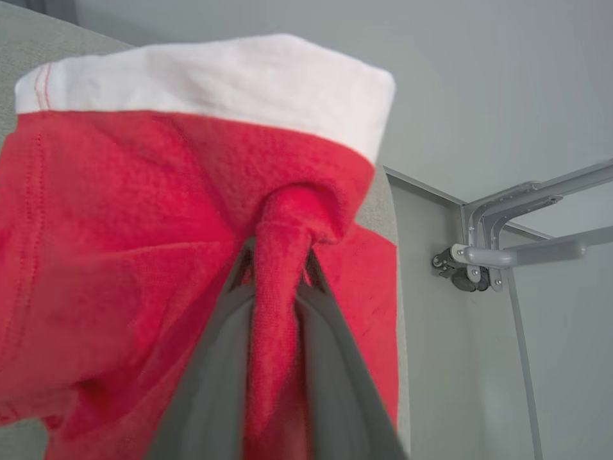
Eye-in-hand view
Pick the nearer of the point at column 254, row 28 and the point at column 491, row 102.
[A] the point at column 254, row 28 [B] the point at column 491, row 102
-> [A]
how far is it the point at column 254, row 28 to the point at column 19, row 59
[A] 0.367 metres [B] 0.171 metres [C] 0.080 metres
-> [A]
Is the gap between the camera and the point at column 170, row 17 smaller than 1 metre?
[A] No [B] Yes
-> [B]
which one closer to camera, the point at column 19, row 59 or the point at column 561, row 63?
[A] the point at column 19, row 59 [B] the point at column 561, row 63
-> [A]
